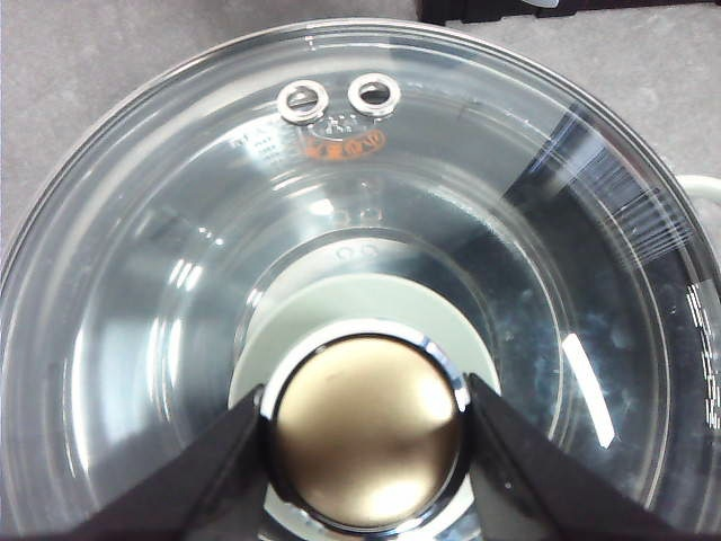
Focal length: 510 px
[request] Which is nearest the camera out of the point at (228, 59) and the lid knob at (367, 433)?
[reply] The lid knob at (367, 433)
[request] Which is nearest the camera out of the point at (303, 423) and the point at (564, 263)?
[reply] The point at (303, 423)
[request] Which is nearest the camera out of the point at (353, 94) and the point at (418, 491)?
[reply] The point at (418, 491)
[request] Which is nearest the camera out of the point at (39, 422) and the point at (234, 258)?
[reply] The point at (39, 422)
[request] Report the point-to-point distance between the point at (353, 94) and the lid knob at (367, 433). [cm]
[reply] 12.3 centimetres
